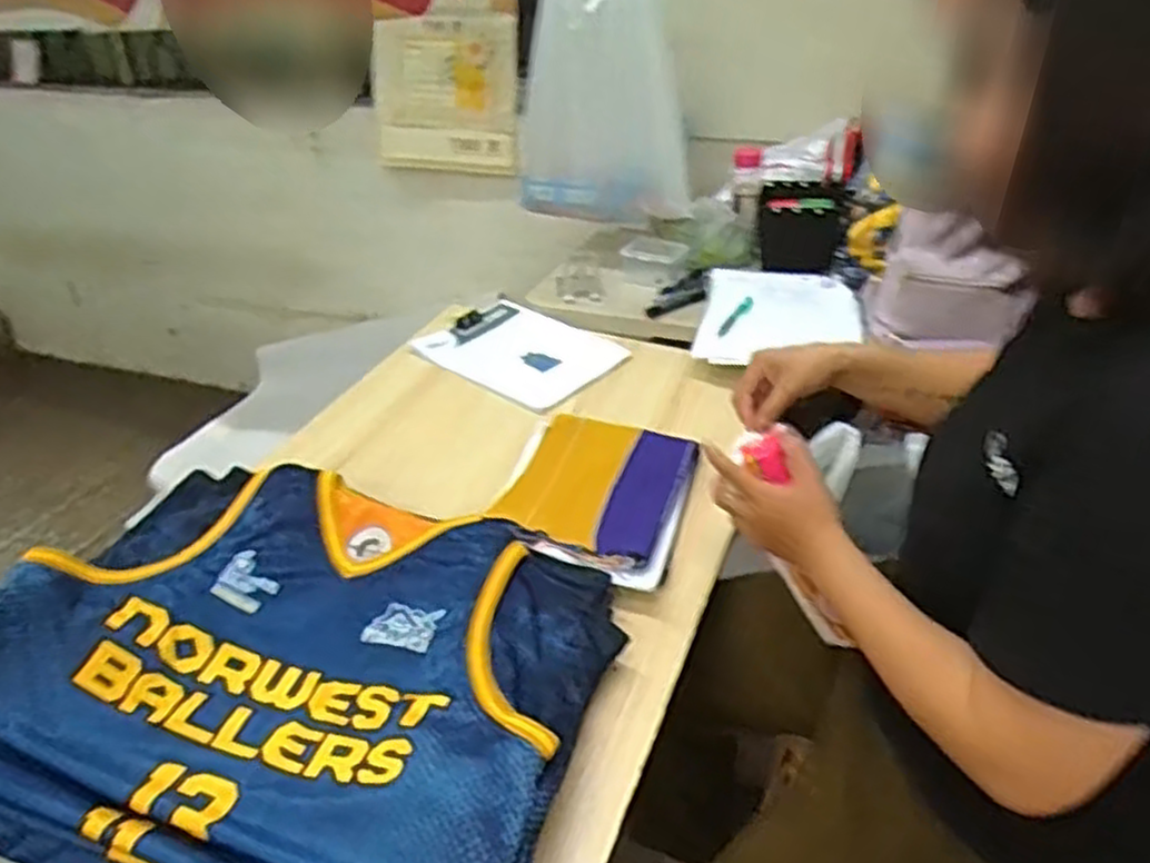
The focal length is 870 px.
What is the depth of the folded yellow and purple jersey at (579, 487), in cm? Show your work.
Edges: (486, 511), (651, 556)
Actual size ≈ 20.9 cm
Size in pixels = sqrt((651 - 486)^2 + (556 - 511)^2) = 171 px
Distance from the camera = focal length * actual size / size in pixels = 870 * 20.9 / 171 = 106.3 cm
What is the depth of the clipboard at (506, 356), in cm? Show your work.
Edges: (410, 343), (630, 354)
Actual size ≈ 35.1 cm
Size in pixels = sqrt((630 - 410)^2 + (354 - 343)^2) = 220 px
Distance from the camera = focal length * actual size / size in pixels = 870 * 35.1 / 220 = 138.8 cm
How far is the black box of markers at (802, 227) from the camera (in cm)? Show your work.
Edges: (756, 225), (845, 225)
Actual size ≈ 15.8 cm
Size in pixels = 845 - 756 = 89 px
Distance from the camera = focal length * actual size / size in pixels = 870 * 15.8 / 89 = 154.4 cm
